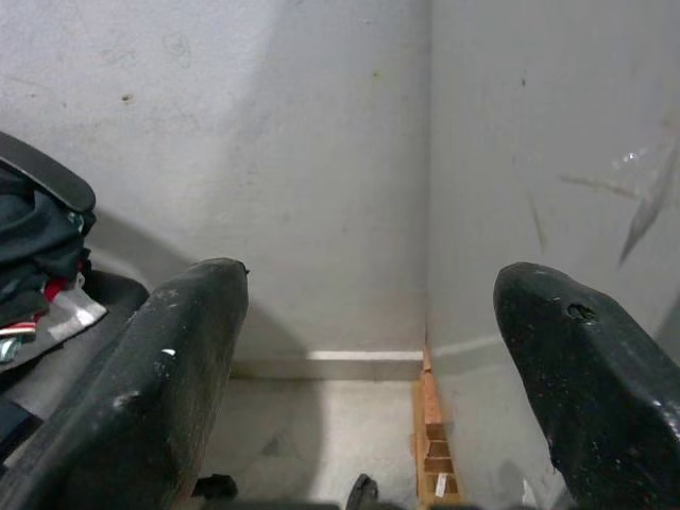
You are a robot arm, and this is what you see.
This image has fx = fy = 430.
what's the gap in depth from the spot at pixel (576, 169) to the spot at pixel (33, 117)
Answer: 42.9 cm.
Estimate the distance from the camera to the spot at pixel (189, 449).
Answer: 7.0 cm.
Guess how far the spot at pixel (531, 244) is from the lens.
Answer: 23.5 cm.
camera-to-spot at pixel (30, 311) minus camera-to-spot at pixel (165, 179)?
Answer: -17.5 cm.
